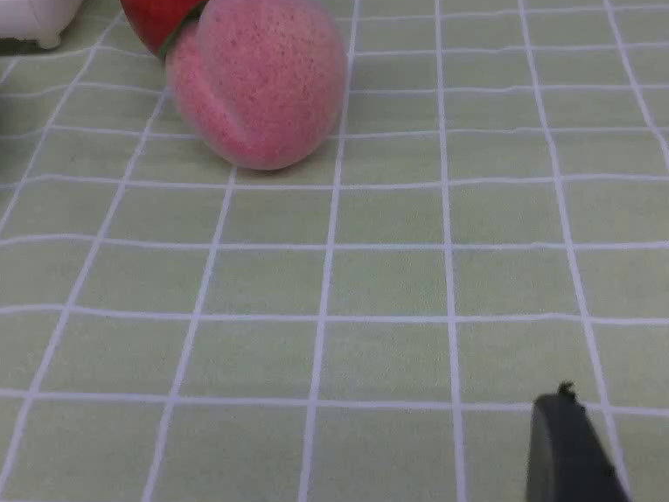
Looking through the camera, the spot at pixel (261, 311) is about 30.5 cm away.
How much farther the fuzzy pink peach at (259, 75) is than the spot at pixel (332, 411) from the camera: 5.5 cm.
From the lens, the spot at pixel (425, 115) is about 39.5 cm away.
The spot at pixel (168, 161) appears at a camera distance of 37.9 cm.
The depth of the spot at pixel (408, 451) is 25.7 cm.
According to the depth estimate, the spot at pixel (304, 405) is 27.3 cm from the camera.
